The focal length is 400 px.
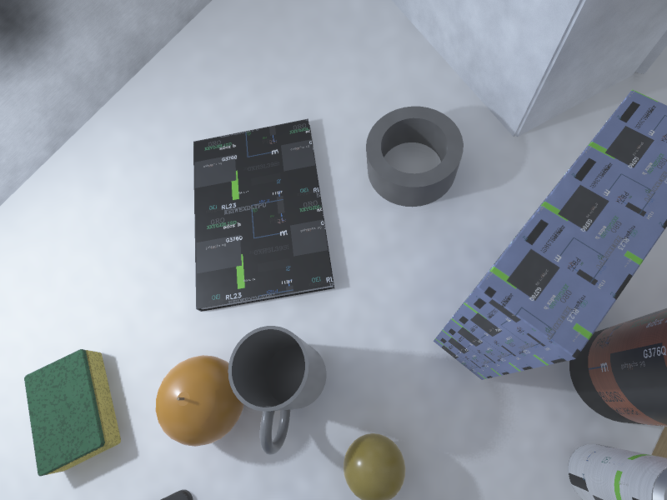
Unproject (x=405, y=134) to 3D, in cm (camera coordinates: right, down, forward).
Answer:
(9.1, -14.6, 50.4)

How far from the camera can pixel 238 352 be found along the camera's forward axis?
1.128 feet

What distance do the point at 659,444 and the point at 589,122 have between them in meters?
0.801

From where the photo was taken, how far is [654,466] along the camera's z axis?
26.9cm

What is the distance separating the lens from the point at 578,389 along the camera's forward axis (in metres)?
0.391

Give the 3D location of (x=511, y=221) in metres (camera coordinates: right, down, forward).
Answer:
(0.207, -0.034, 0.466)

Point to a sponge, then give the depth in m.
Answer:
(70,412), 0.413 m

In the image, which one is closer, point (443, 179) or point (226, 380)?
point (226, 380)

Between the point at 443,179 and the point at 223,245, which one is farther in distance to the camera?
the point at 223,245

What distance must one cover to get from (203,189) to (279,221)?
0.115m

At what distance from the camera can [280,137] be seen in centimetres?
52.9

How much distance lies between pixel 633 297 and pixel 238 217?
448 mm

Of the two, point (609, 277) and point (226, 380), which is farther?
point (226, 380)

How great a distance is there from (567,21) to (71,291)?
24.05 inches

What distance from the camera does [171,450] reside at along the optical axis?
0.420 m

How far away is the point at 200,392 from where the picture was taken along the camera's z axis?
1.192 feet

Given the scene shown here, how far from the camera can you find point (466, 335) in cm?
31.9

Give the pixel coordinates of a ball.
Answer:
(374, 467)

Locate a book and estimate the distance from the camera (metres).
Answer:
(258, 217), 0.490 metres

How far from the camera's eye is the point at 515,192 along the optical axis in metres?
0.478
